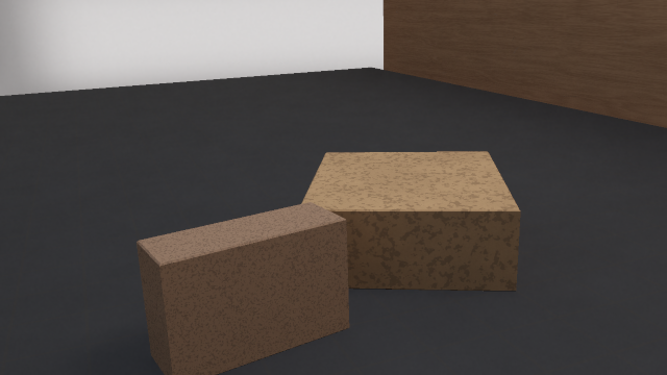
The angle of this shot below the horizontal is 17 degrees.
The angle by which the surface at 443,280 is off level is 90 degrees.
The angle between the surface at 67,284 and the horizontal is 0 degrees.
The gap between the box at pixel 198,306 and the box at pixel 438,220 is 0.8 in.
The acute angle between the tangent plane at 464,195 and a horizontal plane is 0 degrees.
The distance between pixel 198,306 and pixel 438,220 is 5.9 in.
